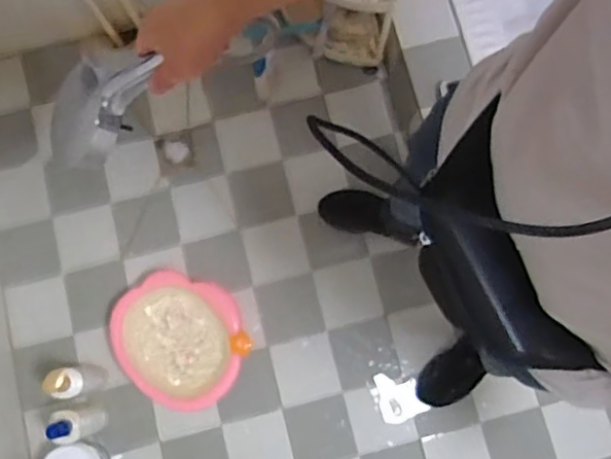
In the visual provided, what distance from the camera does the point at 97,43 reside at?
66.09 inches

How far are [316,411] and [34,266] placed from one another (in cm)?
82.5

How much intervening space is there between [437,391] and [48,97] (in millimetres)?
1316

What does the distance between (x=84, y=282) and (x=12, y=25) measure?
0.659m

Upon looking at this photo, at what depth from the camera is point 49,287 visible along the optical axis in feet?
5.296

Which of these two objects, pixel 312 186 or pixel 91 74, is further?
pixel 312 186

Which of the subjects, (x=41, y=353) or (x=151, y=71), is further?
(x=41, y=353)

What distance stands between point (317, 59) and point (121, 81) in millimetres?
1078

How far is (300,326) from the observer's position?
1580 millimetres

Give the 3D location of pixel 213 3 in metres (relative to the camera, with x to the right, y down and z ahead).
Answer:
(-0.079, -0.193, 0.525)

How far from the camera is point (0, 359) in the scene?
1.474 meters

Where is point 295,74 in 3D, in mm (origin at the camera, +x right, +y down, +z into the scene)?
(-27, -422, 1675)

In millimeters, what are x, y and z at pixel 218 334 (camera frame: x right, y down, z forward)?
(-222, 269, 1569)

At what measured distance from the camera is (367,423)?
5.007 feet

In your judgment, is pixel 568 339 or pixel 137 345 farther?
pixel 137 345

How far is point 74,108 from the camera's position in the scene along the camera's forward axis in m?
0.725

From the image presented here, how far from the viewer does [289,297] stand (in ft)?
5.248

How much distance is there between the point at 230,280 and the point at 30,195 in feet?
1.945

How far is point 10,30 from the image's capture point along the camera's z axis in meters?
1.504

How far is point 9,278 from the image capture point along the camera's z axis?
1.569 meters

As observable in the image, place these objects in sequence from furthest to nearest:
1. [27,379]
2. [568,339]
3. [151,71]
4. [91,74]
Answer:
[27,379], [91,74], [151,71], [568,339]

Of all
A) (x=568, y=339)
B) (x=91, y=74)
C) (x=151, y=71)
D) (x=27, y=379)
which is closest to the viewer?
(x=568, y=339)

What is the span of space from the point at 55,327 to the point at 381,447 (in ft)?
2.890
